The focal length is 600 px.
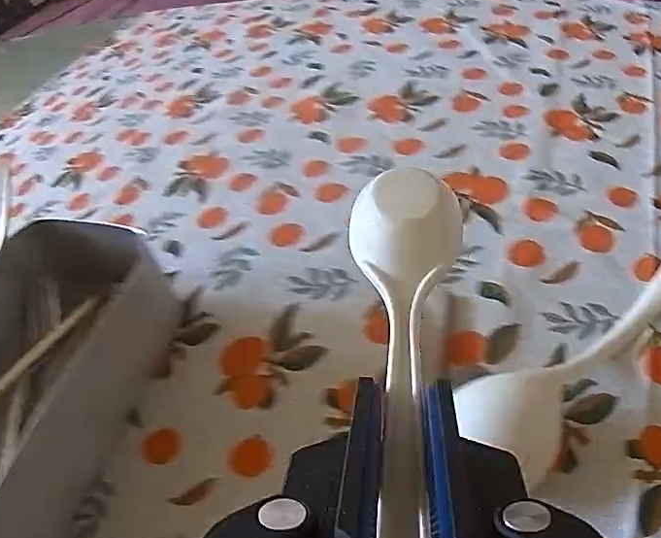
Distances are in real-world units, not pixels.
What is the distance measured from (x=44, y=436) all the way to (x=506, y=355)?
8.51 inches

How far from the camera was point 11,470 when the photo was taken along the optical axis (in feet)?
0.718

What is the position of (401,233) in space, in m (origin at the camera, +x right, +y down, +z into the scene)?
(0.018, -0.009, 0.149)

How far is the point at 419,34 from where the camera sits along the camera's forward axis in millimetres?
547

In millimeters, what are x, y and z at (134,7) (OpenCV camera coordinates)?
(-479, -608, 1269)

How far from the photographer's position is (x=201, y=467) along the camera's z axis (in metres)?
0.265

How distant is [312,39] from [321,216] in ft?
0.977

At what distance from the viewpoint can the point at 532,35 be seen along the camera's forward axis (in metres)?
0.505

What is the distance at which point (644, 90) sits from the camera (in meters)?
0.408

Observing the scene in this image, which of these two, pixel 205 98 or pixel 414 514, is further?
pixel 205 98

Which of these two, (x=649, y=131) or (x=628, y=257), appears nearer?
(x=628, y=257)

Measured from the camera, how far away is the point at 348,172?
0.403m

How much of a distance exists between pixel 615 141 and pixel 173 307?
1.000ft

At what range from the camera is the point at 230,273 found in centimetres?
35.6

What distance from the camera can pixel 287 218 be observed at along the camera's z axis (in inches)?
15.02

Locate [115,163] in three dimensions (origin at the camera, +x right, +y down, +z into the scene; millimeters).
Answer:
(-188, -89, 491)

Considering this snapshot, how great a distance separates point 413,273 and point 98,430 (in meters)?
0.201

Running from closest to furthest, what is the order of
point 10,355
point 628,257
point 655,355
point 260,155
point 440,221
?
point 440,221 → point 655,355 → point 628,257 → point 10,355 → point 260,155

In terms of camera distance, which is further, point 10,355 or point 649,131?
point 649,131

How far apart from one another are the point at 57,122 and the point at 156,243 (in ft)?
0.995

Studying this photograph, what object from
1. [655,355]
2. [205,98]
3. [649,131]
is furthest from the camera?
[205,98]

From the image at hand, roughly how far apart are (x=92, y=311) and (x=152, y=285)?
78 mm

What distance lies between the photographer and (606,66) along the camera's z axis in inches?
17.40
